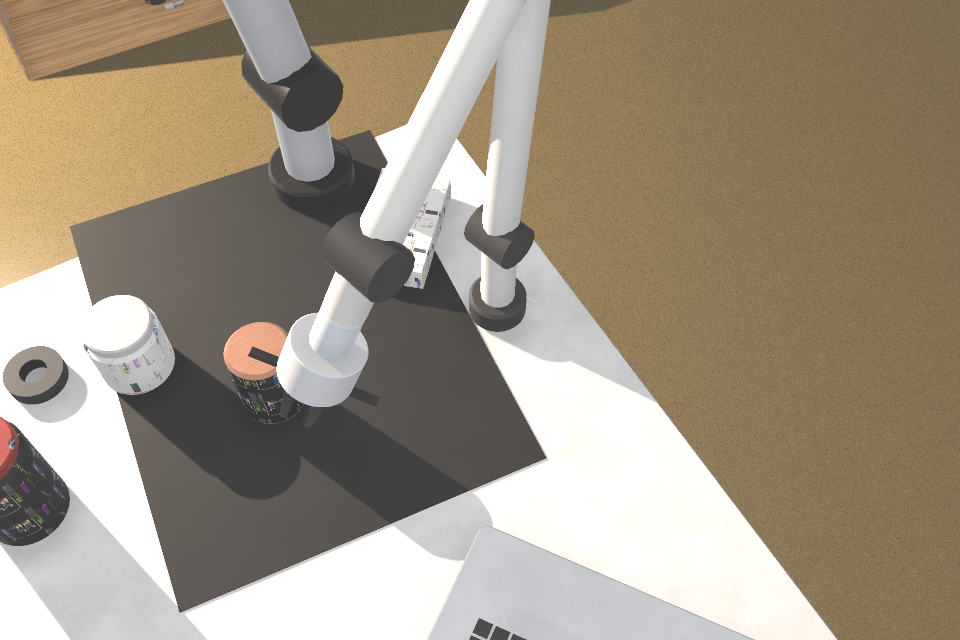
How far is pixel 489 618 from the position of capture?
3.265 feet

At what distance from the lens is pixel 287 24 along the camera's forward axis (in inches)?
42.47

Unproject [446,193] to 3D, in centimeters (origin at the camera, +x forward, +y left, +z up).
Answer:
(127.7, 4.4, 16.6)

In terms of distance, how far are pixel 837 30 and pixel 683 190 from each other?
0.73m

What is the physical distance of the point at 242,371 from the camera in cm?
104.0

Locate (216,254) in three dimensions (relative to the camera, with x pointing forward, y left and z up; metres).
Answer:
(1.264, 0.342, 0.085)

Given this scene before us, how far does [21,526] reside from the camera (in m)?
1.01

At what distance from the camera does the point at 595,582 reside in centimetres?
101.6

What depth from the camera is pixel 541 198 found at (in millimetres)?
2254

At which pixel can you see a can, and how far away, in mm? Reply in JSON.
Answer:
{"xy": [257, 374], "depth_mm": 1038}

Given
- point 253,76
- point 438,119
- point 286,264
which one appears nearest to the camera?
point 438,119

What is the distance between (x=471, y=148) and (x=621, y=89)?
1.399ft

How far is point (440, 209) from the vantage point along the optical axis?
4.132ft

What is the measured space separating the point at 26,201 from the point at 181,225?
116.8 cm

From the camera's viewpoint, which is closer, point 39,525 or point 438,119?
point 438,119

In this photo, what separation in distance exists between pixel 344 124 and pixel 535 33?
159.2cm

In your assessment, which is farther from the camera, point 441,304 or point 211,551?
point 441,304

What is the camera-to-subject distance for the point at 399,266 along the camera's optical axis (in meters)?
0.81
